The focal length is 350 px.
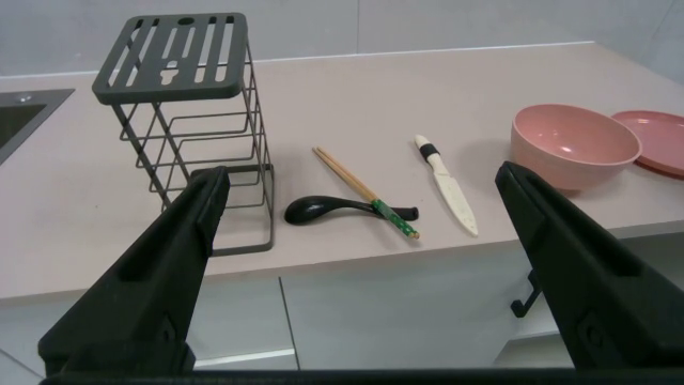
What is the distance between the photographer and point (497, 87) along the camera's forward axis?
27.88 inches

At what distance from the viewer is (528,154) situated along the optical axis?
44.3 centimetres

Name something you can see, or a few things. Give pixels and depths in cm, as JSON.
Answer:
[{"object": "rack", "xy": [183, 64], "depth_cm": 28.1}]

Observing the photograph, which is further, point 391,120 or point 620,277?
point 391,120

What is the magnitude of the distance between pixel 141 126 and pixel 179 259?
24.11 inches

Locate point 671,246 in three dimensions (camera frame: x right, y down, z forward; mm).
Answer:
(468, 67, 489)

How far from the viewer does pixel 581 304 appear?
8.5 centimetres

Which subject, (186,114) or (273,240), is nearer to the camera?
(273,240)

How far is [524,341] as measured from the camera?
742 millimetres

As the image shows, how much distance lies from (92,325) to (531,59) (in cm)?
96.9

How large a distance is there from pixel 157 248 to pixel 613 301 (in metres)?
0.105

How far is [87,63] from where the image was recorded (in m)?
0.794

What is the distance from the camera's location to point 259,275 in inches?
15.21

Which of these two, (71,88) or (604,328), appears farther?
(71,88)

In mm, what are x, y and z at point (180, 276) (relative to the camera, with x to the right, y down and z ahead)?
(-40, 20, 88)

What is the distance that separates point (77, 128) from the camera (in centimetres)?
61.5

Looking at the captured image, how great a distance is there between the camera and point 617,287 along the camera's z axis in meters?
0.075

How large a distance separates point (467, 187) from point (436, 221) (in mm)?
84
